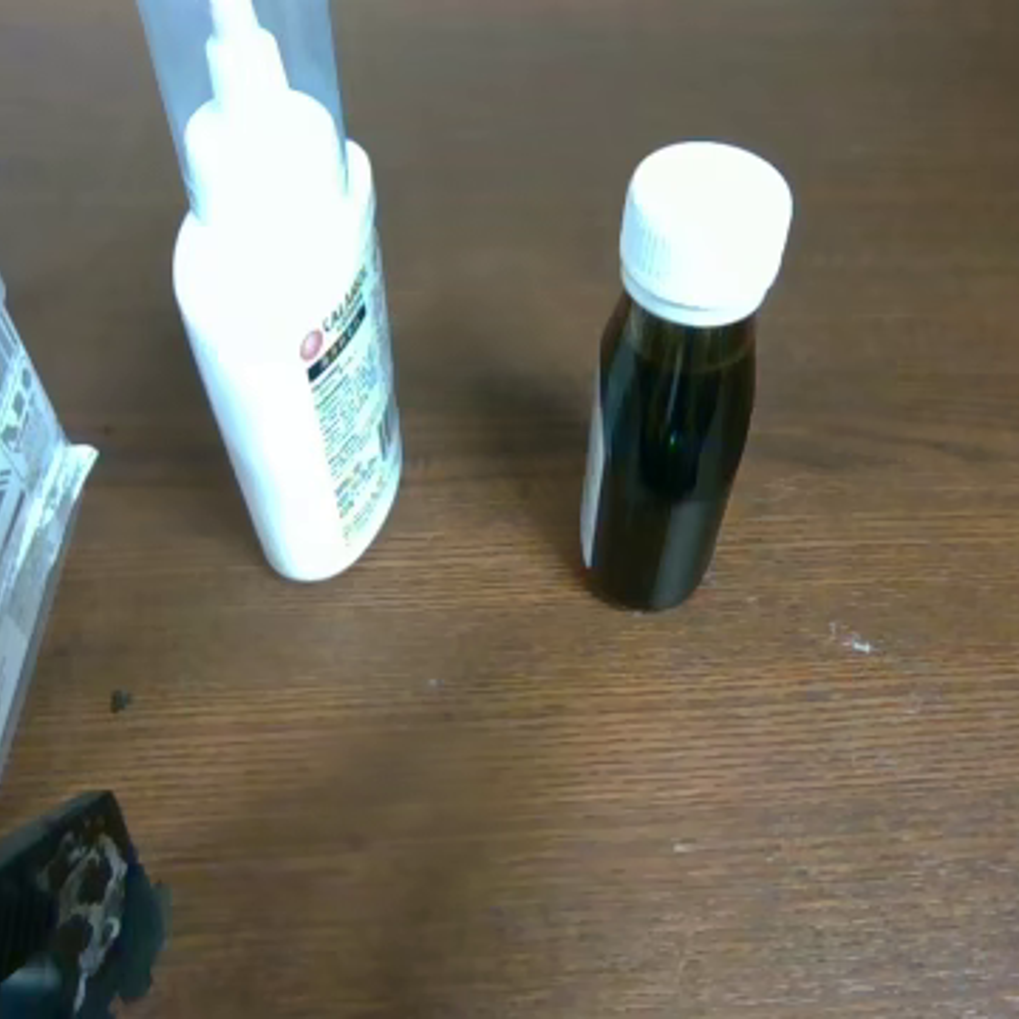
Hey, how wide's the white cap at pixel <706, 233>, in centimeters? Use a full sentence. To grasp the white cap at pixel <706, 233>, the gripper must open about 2.9 cm.
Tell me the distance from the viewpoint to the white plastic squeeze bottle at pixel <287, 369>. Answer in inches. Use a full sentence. The depth of the white plastic squeeze bottle at pixel <287, 369> is 7.1 in.
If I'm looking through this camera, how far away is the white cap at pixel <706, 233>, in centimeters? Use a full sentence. The white cap at pixel <706, 233> sits 16.1 cm from the camera.
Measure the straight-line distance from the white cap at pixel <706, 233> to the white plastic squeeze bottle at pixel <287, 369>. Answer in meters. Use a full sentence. The distance of the white cap at pixel <706, 233> from the white plastic squeeze bottle at pixel <287, 369> is about 0.084 m.
